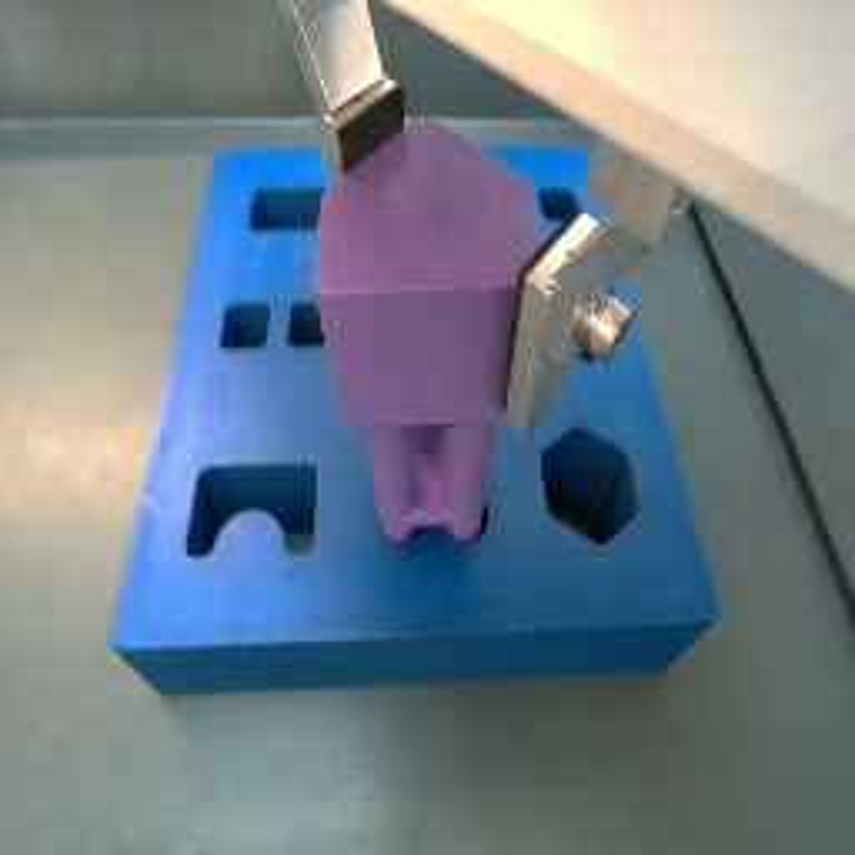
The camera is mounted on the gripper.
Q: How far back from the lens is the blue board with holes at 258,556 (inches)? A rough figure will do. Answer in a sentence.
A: The blue board with holes at 258,556 appears at a camera distance of 8 in.
